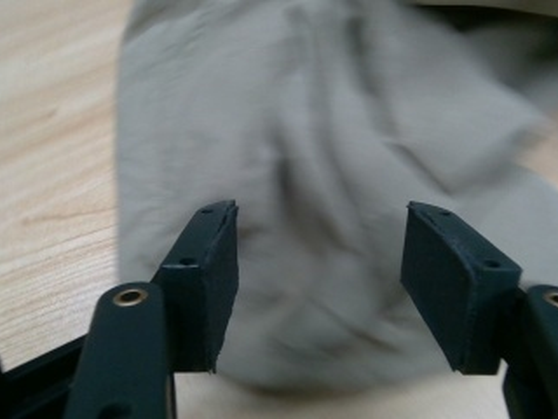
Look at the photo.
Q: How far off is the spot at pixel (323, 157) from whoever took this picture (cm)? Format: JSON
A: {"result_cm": 16.3}
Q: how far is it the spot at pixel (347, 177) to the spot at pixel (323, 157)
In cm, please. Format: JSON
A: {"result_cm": 1.4}
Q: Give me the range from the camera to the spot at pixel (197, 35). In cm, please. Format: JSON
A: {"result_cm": 20.2}
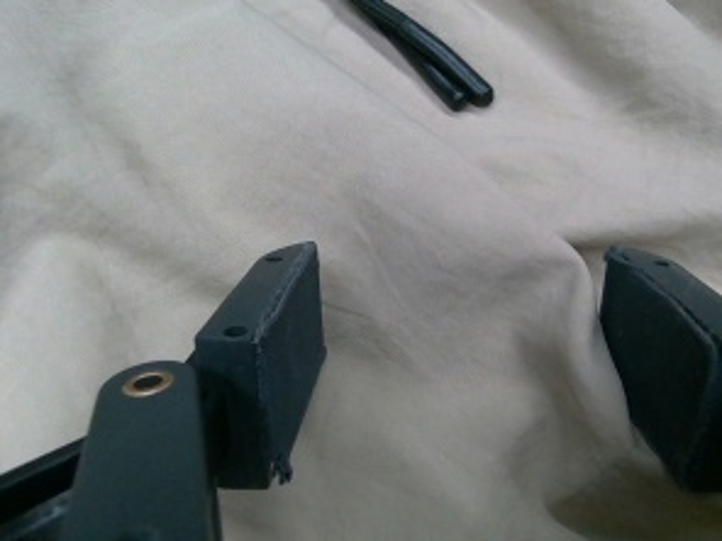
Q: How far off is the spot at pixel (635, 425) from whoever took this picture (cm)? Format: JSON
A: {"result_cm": 8.7}
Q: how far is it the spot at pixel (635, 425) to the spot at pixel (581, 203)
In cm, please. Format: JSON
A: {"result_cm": 6.0}
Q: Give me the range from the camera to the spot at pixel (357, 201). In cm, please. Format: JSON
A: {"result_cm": 13.4}
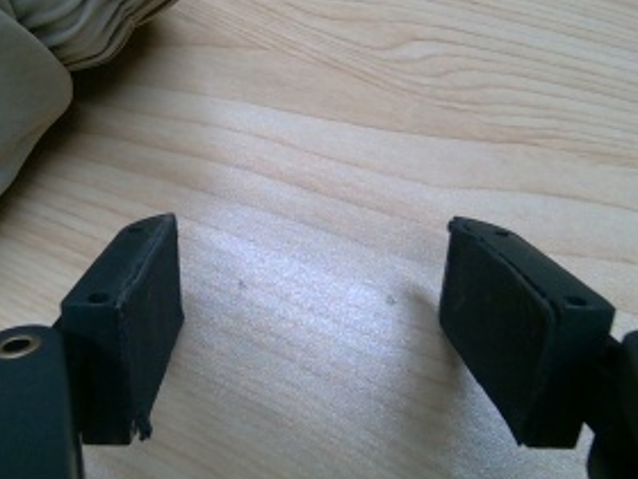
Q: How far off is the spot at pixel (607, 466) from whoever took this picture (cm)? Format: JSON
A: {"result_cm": 6.8}
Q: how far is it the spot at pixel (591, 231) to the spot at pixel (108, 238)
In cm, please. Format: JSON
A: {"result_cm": 11.9}
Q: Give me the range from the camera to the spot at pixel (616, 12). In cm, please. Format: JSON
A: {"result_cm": 17.4}
